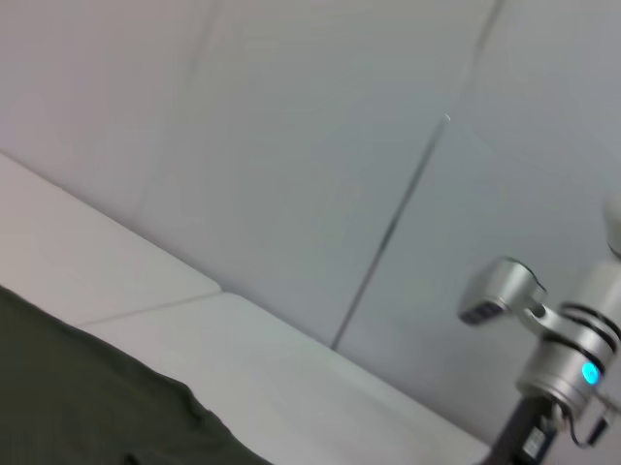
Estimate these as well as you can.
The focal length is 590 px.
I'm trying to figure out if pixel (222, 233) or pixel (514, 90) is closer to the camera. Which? pixel (514, 90)
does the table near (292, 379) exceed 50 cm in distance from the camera yes
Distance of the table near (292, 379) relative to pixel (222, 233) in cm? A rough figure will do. 29 cm
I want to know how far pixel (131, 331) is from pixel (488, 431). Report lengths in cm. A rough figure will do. 48 cm
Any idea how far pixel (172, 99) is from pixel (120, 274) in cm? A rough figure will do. 30 cm
